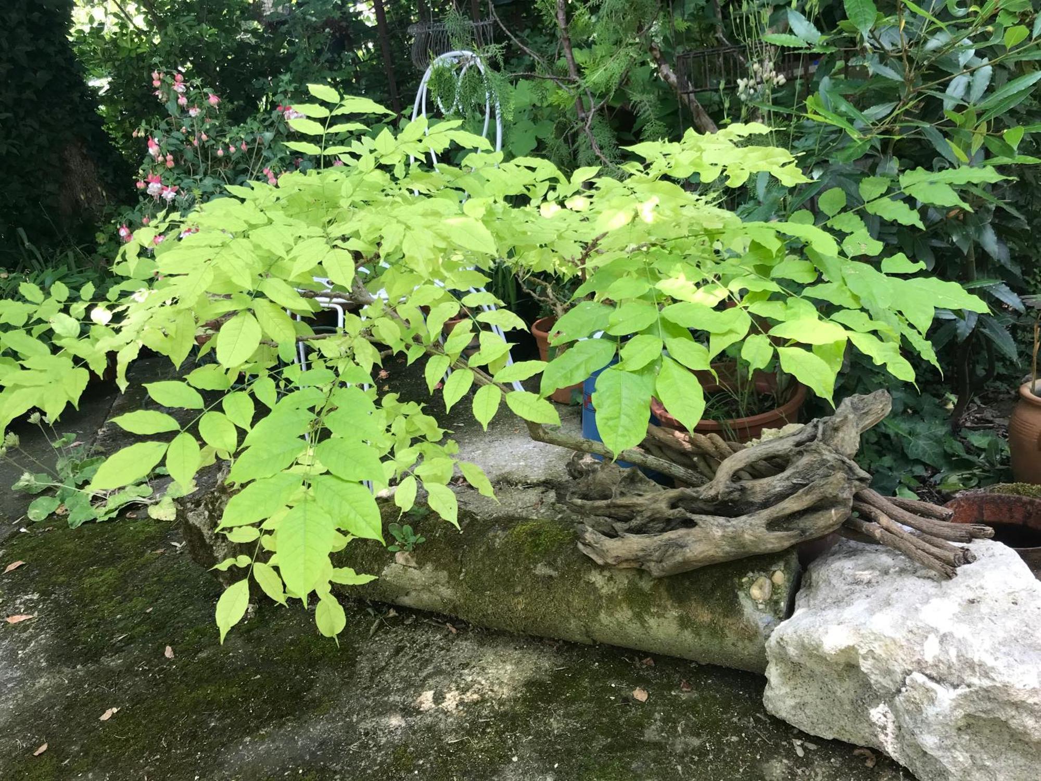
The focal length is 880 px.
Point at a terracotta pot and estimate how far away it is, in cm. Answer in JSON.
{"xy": [746, 422], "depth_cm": 158.7}
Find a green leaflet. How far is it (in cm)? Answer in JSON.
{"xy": [303, 546], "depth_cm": 81.9}
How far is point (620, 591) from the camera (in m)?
1.315
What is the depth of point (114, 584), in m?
1.711
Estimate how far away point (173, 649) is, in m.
1.496
